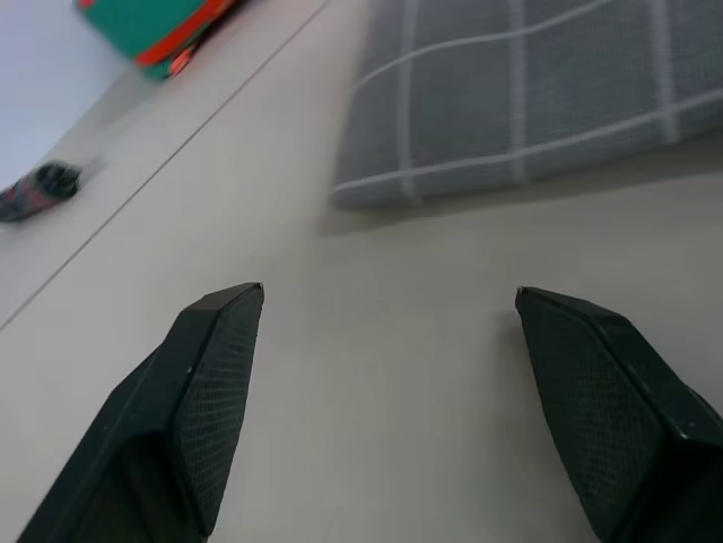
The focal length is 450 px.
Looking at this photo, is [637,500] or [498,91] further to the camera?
[498,91]

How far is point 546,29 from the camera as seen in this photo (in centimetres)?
13.3

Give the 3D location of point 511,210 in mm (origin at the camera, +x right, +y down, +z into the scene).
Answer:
(41, -17, 119)

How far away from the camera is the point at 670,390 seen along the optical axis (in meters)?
0.060

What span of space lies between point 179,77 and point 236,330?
1.465 ft

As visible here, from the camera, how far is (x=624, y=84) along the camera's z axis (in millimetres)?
111

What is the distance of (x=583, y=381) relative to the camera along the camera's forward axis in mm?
73

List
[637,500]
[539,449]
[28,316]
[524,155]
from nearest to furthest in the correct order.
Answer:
[637,500], [539,449], [524,155], [28,316]

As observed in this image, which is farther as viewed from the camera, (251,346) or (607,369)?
(251,346)

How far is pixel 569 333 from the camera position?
78 millimetres

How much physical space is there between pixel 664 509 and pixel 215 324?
2.78 inches

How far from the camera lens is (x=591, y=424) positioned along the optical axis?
0.071 metres

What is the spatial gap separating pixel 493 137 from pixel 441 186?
20mm

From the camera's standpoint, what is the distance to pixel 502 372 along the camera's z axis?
0.100m

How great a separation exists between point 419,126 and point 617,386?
0.327 ft

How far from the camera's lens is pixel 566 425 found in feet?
0.257

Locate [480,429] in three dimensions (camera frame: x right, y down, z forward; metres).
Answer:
(0.026, 0.033, 0.094)

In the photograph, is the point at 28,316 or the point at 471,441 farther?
the point at 28,316

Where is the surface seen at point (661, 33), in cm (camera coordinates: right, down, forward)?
(7.5, -6.0, 11.0)

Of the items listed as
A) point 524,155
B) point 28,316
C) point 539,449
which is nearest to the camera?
point 539,449

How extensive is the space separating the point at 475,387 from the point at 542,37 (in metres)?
0.105

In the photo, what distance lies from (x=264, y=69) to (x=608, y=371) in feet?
1.020

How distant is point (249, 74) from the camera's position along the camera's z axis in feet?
1.072
